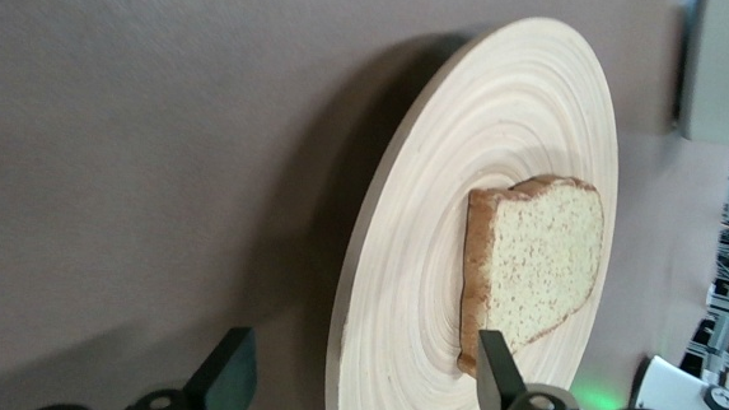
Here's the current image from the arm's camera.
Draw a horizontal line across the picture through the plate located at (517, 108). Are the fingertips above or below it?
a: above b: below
b
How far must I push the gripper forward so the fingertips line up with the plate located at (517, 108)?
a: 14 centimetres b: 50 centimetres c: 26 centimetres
a
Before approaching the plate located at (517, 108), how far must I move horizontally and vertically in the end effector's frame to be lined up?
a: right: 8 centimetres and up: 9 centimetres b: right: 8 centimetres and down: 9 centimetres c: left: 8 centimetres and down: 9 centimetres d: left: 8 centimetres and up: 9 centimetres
a
